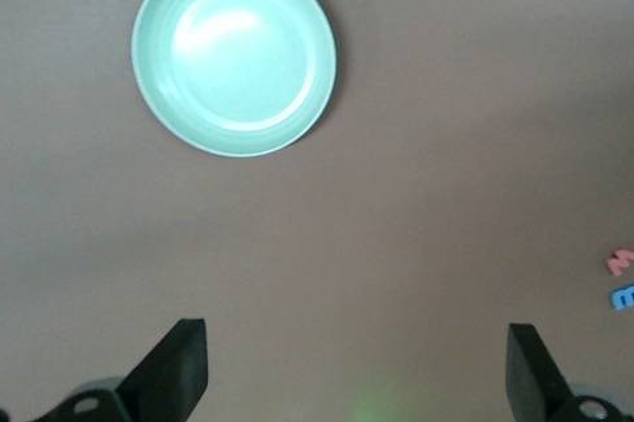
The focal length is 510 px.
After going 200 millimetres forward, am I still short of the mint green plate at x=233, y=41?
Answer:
Yes
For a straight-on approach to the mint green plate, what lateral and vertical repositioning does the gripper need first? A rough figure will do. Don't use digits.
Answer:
Left: one hundred fifty-one millimetres, up: one hundred forty-seven millimetres
